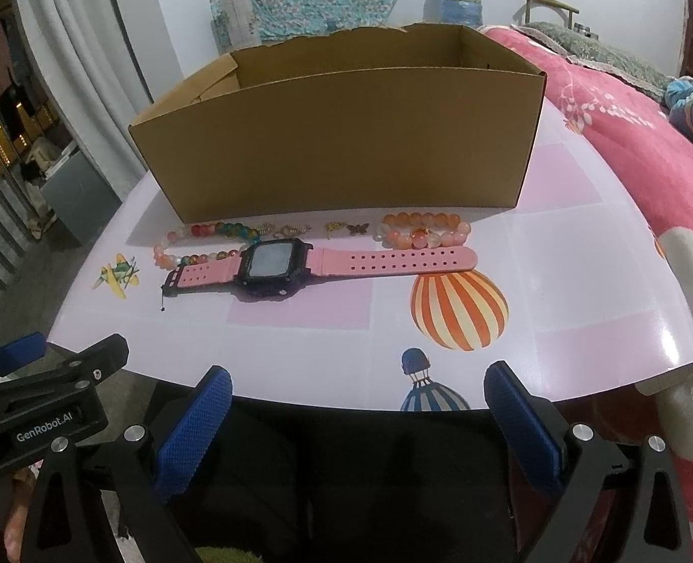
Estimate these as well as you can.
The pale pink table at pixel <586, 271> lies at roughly 17 centimetres from the camera.
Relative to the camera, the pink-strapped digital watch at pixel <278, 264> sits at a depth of 20 centimetres.
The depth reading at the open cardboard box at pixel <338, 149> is 19 centimetres.
